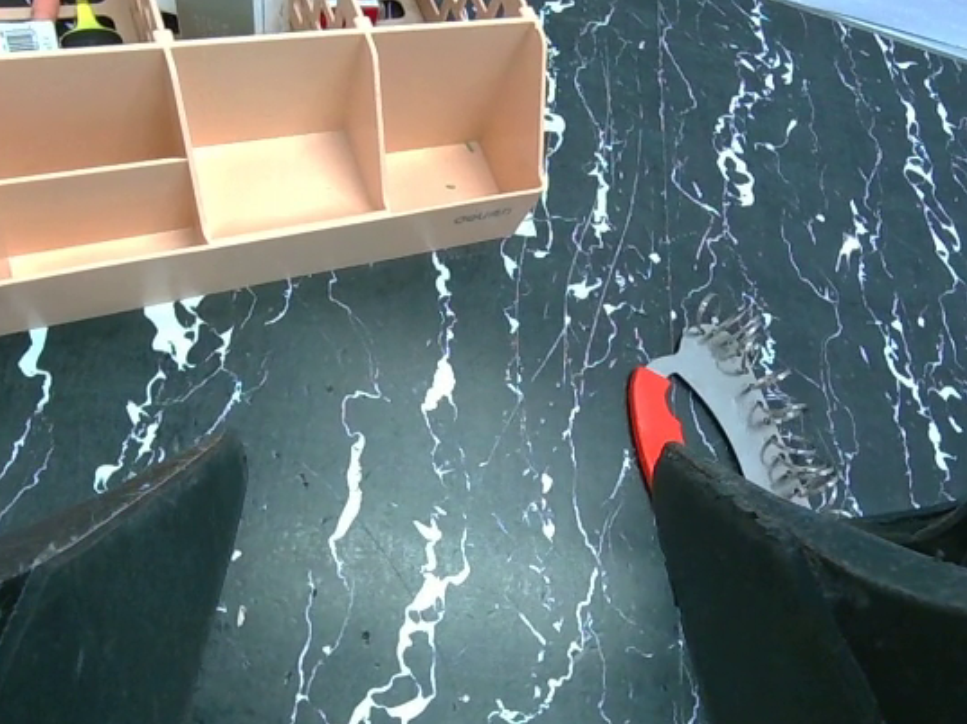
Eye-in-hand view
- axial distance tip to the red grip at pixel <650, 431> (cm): 12.2
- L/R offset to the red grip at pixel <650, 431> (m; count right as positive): +0.100
